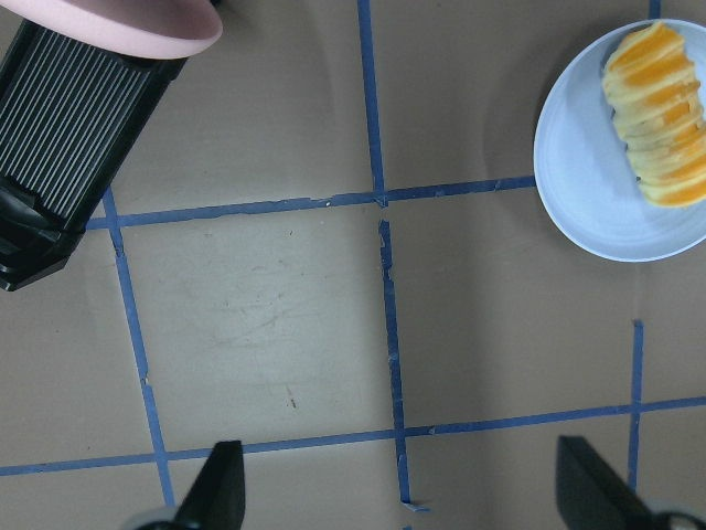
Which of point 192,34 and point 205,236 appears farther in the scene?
point 205,236

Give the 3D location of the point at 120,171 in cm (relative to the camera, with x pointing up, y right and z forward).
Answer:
(8.3, -20.5, 44.5)

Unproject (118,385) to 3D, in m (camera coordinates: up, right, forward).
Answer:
(-0.115, -0.229, 0.494)

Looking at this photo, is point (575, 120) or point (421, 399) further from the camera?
point (421, 399)

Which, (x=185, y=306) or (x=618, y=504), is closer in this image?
(x=618, y=504)

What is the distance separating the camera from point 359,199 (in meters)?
0.46

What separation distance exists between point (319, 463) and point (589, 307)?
0.31 metres

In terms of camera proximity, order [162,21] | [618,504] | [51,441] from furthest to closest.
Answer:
[51,441], [162,21], [618,504]

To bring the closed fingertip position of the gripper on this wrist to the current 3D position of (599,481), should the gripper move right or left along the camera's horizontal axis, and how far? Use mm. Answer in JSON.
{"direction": "right", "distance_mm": 44}

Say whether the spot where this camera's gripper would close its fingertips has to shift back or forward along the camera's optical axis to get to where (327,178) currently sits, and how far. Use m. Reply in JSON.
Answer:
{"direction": "forward", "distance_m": 0.294}

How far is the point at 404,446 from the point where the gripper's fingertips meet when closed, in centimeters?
38.3

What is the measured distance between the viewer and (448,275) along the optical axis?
0.48 metres

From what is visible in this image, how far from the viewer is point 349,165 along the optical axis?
0.45m

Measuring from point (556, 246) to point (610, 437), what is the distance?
0.707ft

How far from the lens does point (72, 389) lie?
0.49 metres

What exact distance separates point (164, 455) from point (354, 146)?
35.7 centimetres

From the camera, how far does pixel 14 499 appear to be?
51.9 cm

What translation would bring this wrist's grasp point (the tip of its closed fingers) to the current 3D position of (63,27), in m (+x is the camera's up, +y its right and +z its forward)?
(0.181, -0.163, 0.102)

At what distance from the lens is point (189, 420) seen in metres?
0.51

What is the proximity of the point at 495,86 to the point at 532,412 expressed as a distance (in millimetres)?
317

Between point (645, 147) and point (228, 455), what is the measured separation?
42.3 centimetres

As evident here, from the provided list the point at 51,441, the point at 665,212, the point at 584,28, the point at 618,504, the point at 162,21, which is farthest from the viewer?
the point at 51,441

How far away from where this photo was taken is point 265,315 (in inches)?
18.99

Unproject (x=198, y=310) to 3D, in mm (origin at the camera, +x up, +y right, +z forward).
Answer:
(-41, -148, 479)

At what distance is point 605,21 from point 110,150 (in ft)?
1.40

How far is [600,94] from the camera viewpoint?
442 millimetres

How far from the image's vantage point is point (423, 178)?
0.46 m
